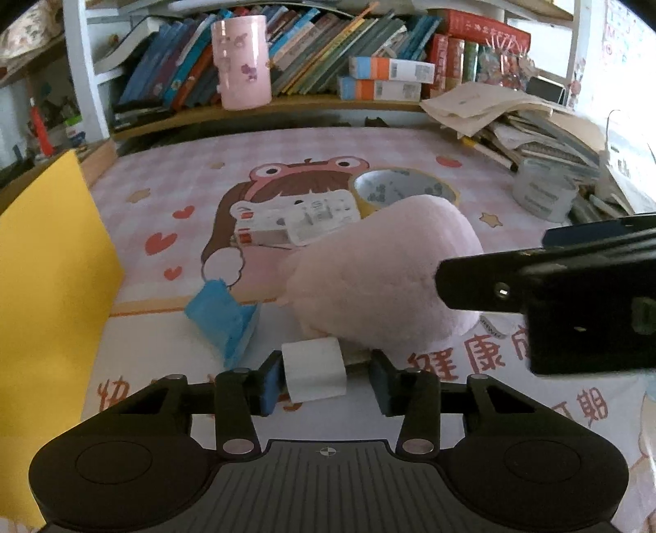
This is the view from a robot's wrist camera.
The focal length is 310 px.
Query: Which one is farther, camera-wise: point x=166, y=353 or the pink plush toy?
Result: Point x=166, y=353 is further.
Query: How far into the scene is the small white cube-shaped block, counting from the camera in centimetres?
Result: Maybe 12.6 centimetres.
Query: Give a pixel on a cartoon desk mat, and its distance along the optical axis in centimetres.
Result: x=164, y=197, 30.6 centimetres
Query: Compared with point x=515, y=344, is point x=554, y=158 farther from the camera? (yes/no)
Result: Yes
